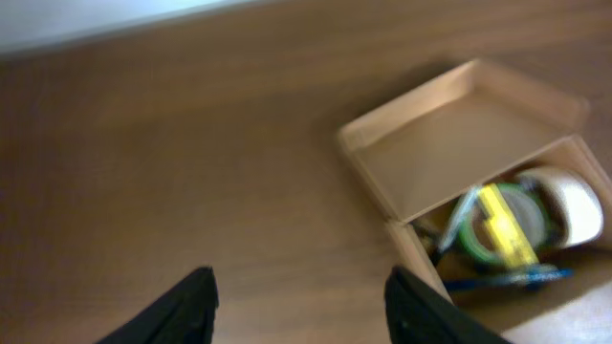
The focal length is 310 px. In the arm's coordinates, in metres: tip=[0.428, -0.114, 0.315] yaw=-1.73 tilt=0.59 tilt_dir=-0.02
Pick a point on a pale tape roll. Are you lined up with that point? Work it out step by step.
Pale tape roll: pixel (568, 190)
Going straight down, the gripper lands at: (328, 229)
Gap right in the image ~ 0.246 m
Gap up in the image ~ 0.047 m
Image right, in the arm's axes = (cos(yaw), sin(yaw)) = (cos(-1.73), sin(-1.73)) = (-0.159, -0.987)
Image up, in the arm's axes = (-sin(yaw), cos(yaw)) = (0.987, -0.159)
Move = gap right * image right + gap up * image up = 0.246 * (-0.159, -0.987) + 0.047 * (0.987, -0.159) = (0.007, -0.250) m
Target = tip + move = (0.428, -0.114) + (0.007, -0.250) = (0.435, -0.364) m
Distance to move = sqrt(0.007**2 + (-0.250)**2) = 0.250 m
Lined up (within 0.02 m)? 0.250 >= 0.02, so no
